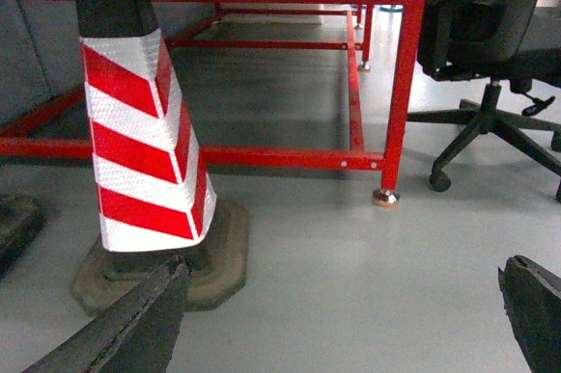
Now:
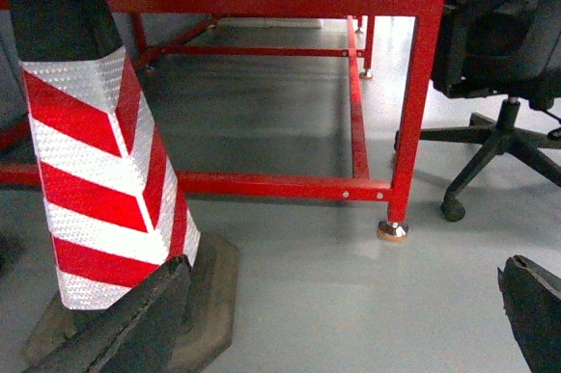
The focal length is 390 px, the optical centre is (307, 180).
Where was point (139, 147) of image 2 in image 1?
[171, 112]
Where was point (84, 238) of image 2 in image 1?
[125, 188]
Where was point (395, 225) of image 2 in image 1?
[388, 192]
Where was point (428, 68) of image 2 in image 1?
[414, 52]
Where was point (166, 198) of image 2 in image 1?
[191, 158]
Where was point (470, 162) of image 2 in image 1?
[455, 140]
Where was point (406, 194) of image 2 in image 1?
[396, 164]
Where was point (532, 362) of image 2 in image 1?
on the gripper
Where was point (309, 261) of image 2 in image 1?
[311, 223]
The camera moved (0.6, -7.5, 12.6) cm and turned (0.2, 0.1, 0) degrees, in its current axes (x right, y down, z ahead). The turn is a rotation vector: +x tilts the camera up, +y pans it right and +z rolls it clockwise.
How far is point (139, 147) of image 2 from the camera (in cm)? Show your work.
Match in image 1: (171, 112)
Lens distortion: small
With the camera's turn undone = (171, 112) rotated by (-0.2, -0.1, 0) degrees = (170, 113)
Shift in y = 113 - 147 = -34 px
Pixels from centre = 113 - 180 = -67 px
Depth = (focal length * move down - pixels from centre * move ahead) / shift = (390 * (-7.5) - (-67) * 12.6) / (-34) = (-2925 - (-844.2)) / (-34) = -2080.8 / (-34) = 61.2 cm
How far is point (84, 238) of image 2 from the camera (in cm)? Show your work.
Match in image 1: (125, 188)
Lens distortion: small
With the camera's turn undone = (125, 188) rotated by (-0.2, -0.1, 0) degrees = (124, 189)
Shift in y = 189 - 238 = -49 px
Pixels from centre = 189 - 180 = 9 px
Depth = (focal length * move down - pixels from centre * move ahead) / shift = (390 * (-7.5) - 9 * 12.6) / (-49) = (-2925 - 113.4) / (-49) = -3038.4 / (-49) = 62.0 cm
